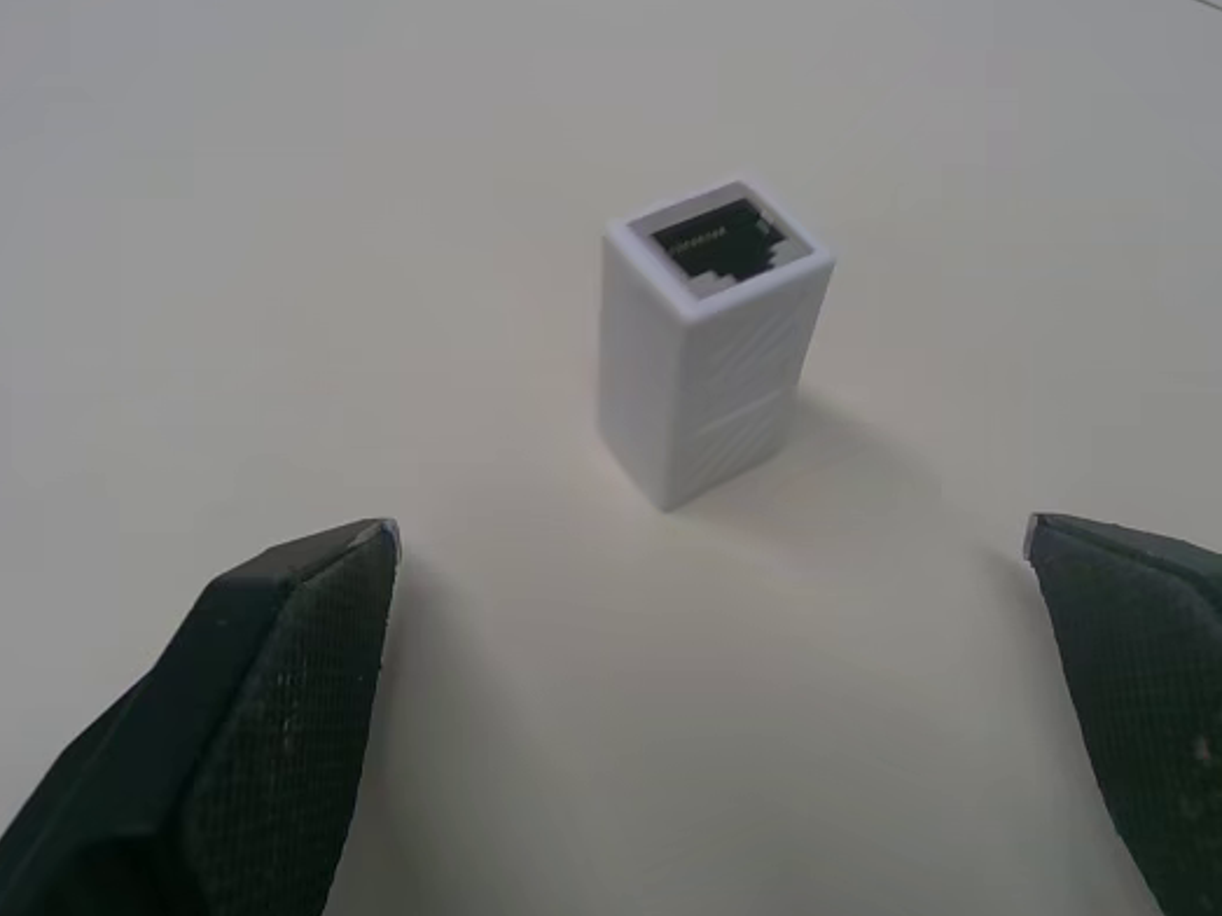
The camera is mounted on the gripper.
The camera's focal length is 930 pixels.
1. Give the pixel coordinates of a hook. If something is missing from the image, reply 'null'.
null
